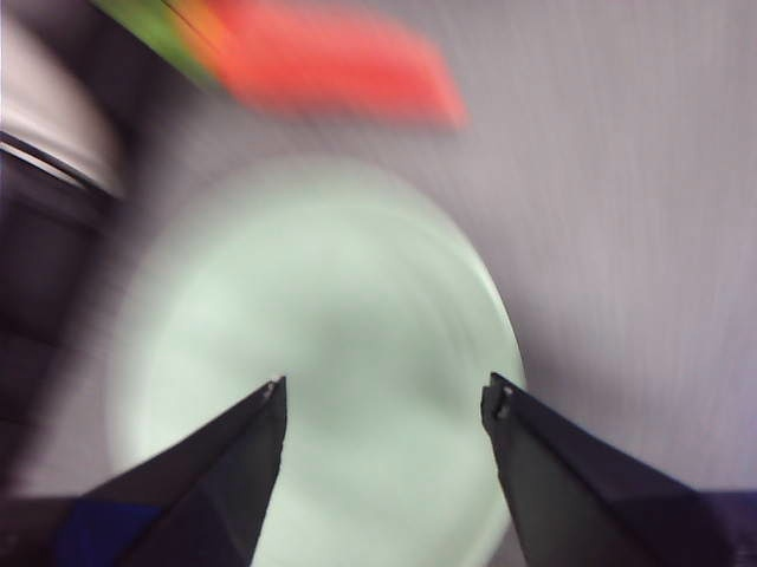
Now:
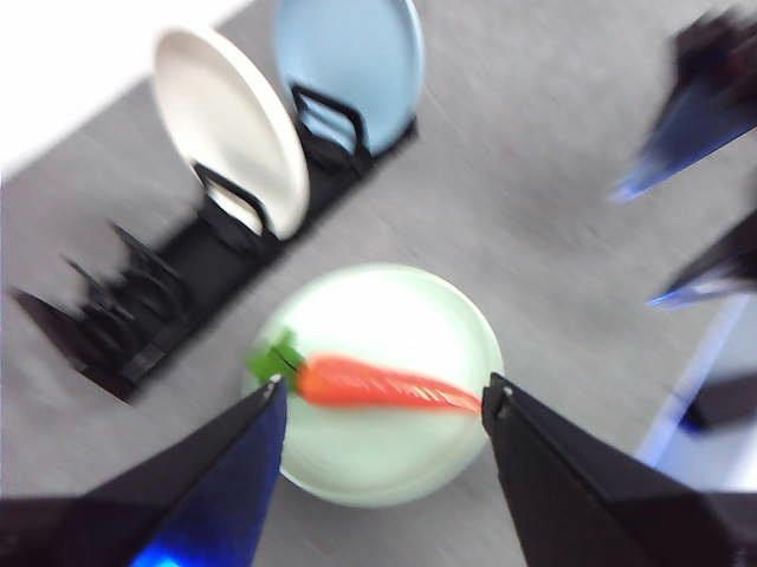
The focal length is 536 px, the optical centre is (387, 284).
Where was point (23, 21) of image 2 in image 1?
out of view
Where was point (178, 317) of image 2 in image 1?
[34, 353]
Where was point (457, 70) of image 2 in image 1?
out of view
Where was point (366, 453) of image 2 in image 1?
[337, 513]
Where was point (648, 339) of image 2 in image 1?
out of view
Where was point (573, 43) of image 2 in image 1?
out of view
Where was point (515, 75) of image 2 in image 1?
out of view
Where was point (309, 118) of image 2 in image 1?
out of view
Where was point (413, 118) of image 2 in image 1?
out of view
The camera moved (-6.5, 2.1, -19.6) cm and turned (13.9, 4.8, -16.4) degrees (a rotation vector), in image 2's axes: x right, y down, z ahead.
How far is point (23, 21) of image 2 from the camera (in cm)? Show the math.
In image 1: out of view, so can't triangulate
Estimated depth ≈ 64.1 cm
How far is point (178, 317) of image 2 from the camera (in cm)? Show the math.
In image 1: (34, 353)
Lens distortion: small
With the camera's turn undone = (34, 353) rotated by (-13.9, -4.8, 16.4) degrees = (-76, 375)
Disparity in x = -76 - 178 = -254 px
Pixels from centre = -76 - 387 = -463 px
Depth = (focal length × move right - pixels from centre × move ahead) / disparity = (536 × (-6.5) - (-463) × (-19.6)) / (-254) = (-3484 - 9074.8) / (-254) = -12558.8 / (-254) = 49.4 cm
